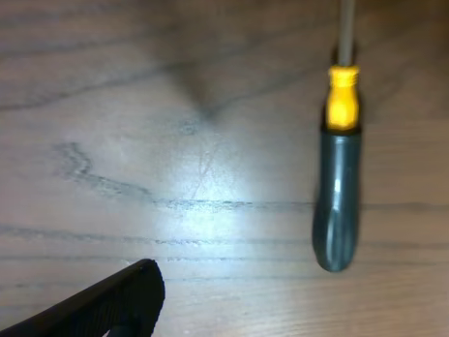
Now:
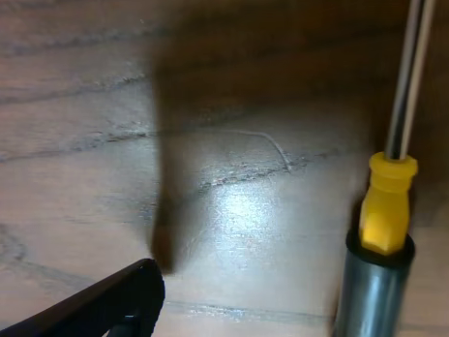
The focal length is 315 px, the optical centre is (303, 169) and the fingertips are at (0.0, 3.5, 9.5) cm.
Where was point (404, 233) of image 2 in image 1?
[356, 115]
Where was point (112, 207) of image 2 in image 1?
[157, 123]
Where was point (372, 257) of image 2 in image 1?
[335, 131]
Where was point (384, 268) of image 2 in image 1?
[344, 137]
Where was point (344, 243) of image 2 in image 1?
[318, 132]
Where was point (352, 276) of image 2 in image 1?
[325, 149]
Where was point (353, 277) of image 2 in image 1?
[325, 150]
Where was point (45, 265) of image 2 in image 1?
[104, 176]
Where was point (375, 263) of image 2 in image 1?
[338, 135]
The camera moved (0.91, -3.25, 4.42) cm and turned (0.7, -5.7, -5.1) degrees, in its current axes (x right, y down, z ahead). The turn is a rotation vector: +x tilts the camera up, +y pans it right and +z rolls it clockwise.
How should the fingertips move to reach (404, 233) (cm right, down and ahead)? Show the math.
In image 1: (356, 115)
Lens distortion: small
Corrected for the turn = (356, 115) rotated by (-0.7, 5.7, 5.1) degrees = (393, 124)
Parallax in y = 124 - 233 = -109 px
Pixels from centre = 124 - 169 = -45 px
Depth = (focal length * move down - pixels from centre * move ahead) / parallax = (315 * (-3.25) - (-45) * 4.42) / (-109) = (-1023.75 - (-198.9)) / (-109) = -824.85 / (-109) = 7.6 cm
Right of the camera = (x - centre x) * depth / focal length = (404 - 303) * 7.6 / 315 = 2.4 cm
Down from the camera = (y - centre y) * depth / focal length = (233 - 169) * 7.6 / 315 = 1.5 cm
From the fingertips = (right, down, depth) - fingertips = (2.4, 1.5, 7.6) - (0.0, 3.5, 9.5) = (2.4, -2.0, -1.9) cm
Between the fingers? no
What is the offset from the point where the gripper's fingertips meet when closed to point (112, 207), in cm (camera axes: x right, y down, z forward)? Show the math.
In image 1: (157, 123)
Lens distortion: small
Corrected for the turn = (157, 123) rotated by (-0.7, 5.7, 5.1) degrees = (198, 118)
Parallax in y = 118 - 207 = -89 px
Pixels from centre = 118 - 169 = -51 px
Depth = (focal length * move down - pixels from centre * move ahead) / parallax = (315 * (-3.25) - (-51) * 4.42) / (-89) = (-1023.75 - (-225.42)) / (-89) = -798.33 / (-89) = 9.0 cm
Right of the camera = (x - centre x) * depth / focal length = (112 - 303) * 9.0 / 315 = -5.5 cm
Down from the camera = (y - centre y) * depth / focal length = (207 - 169) * 9.0 / 315 = 1.1 cm
From the fingertips = (right, down, depth) - fingertips = (-5.5, 1.1, 9.0) - (0.0, 3.5, 9.5) = (-5.5, -2.4, -0.5) cm
Between the fingers? no
